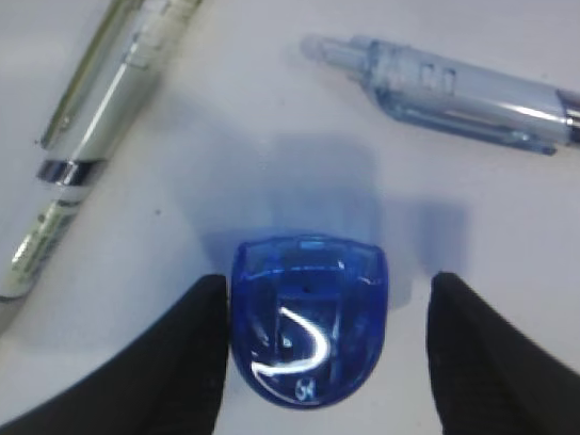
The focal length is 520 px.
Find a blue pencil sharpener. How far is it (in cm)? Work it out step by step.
Location: (307, 317)
Edges: (308, 235), (308, 408)
Size in the image = 408 - 235 = 173 px
Real size ~ 4.1 cm
Depth = focal length * real size / size in the image = 520 * 4.1 / 173 = 12.3 cm
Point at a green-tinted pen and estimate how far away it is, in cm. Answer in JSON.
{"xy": [94, 117], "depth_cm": 11.3}
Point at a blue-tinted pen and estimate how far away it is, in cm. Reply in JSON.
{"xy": [480, 111], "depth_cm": 11.5}
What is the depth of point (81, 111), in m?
0.114
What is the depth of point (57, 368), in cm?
14.1
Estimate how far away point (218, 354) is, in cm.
10.8
